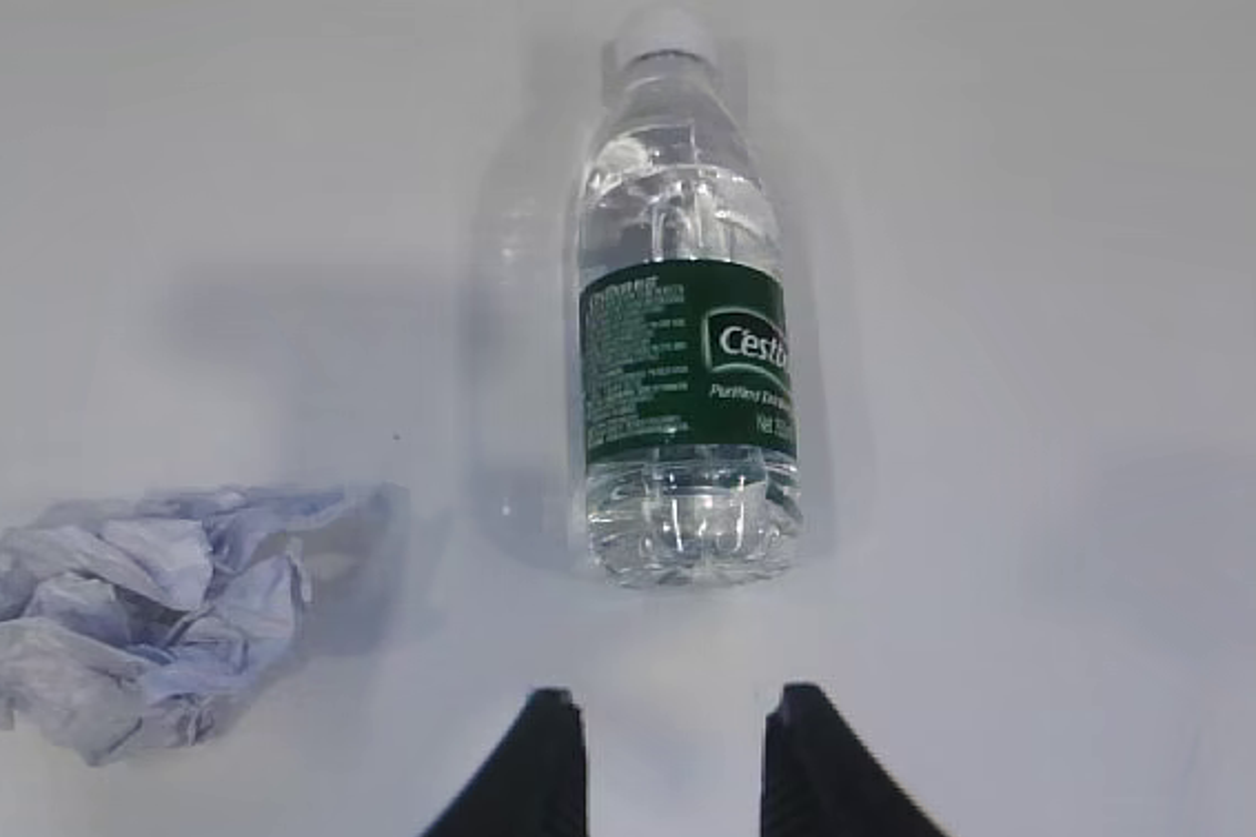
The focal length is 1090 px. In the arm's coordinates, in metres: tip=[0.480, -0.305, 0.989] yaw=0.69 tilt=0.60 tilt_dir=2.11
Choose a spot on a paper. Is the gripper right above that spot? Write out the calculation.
Paper: pixel (123, 622)
Spot straight below the gripper: (591, 695)
Gap right in the picture ≈ -0.120 m
Gap up in the picture ≈ 0.021 m
Picture right, in the arm's axes = (cos(yaw), sin(yaw)) = (cos(0.69), sin(0.69)) = (0.771, 0.637)
Picture up, in the arm's axes = (-sin(yaw), cos(yaw)) = (-0.637, 0.771)
Move = gap right · picture right + gap up · picture up = -0.120 · (0.771, 0.637) + 0.021 · (-0.637, 0.771) = (-0.106, -0.060) m
Target = tip + move = (0.480, -0.305) + (-0.106, -0.060) = (0.374, -0.365) m
Distance to move = √((-0.106)² + (-0.060)²) = 0.122 m
Lined up (within 0.02 m)? 0.122 ≥ 0.02, so no
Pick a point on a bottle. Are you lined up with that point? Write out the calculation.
Bottle: pixel (689, 411)
Spot straight below the gripper: (591, 695)
Gap right in the picture ≈ 0.023 m
Gap up in the picture ≈ 0.074 m
Picture right, in the arm's axes = (cos(yaw), sin(yaw)) = (cos(0.69), sin(0.69)) = (0.771, 0.637)
Picture up, in the arm's axes = (-sin(yaw), cos(yaw)) = (-0.637, 0.771)
Move = gap right · picture right + gap up · picture up = 0.023 · (0.771, 0.637) + 0.074 · (-0.637, 0.771) = (-0.029, 0.072) m
Target = tip + move = (0.480, -0.305) + (-0.029, 0.072) = (0.451, -0.233) m
Distance to move = √((-0.029)² + 0.072²) = 0.078 m
Lined up (within 0.02 m)? 0.078 ≥ 0.02, so no
